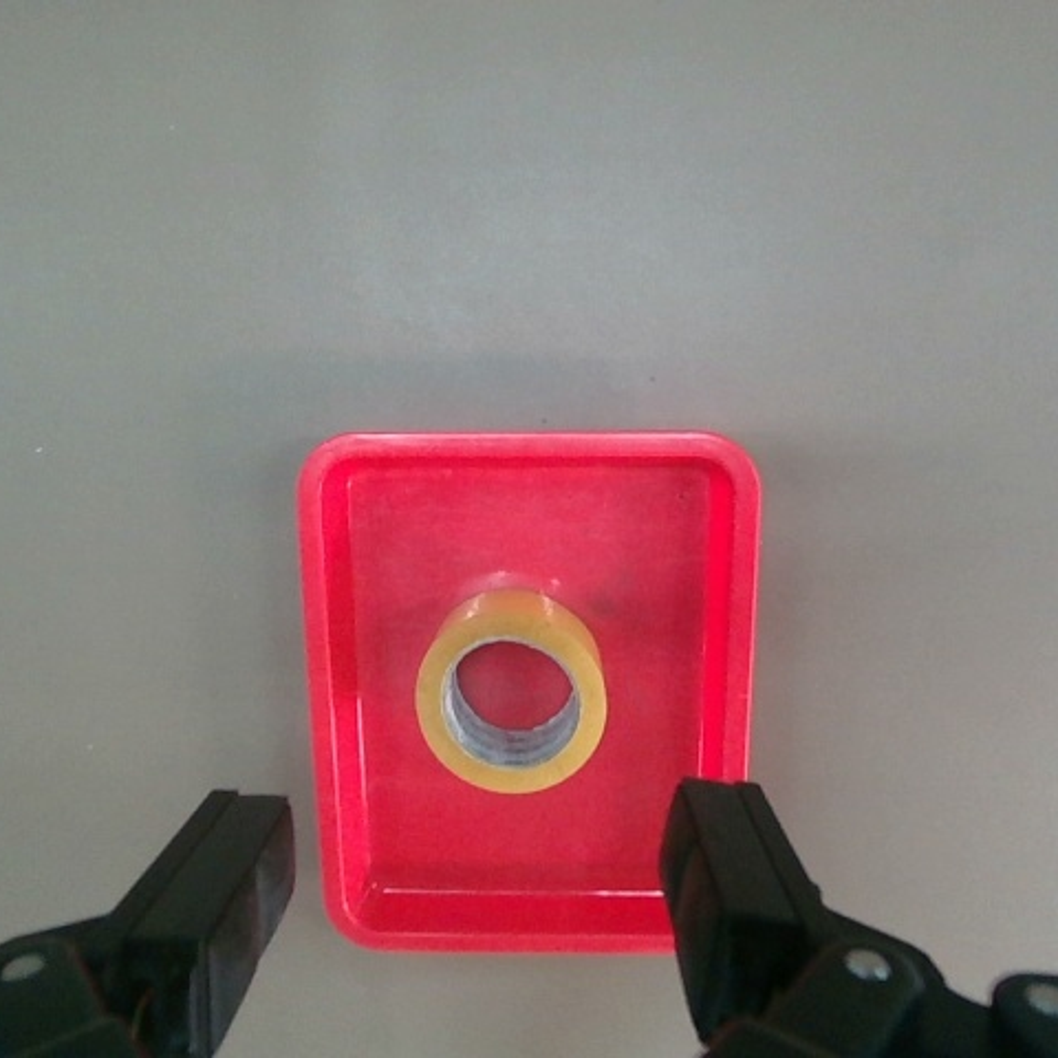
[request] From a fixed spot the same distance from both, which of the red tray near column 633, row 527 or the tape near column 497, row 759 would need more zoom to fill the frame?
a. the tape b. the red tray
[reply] a
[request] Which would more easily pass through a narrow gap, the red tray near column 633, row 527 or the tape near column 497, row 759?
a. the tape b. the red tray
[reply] a
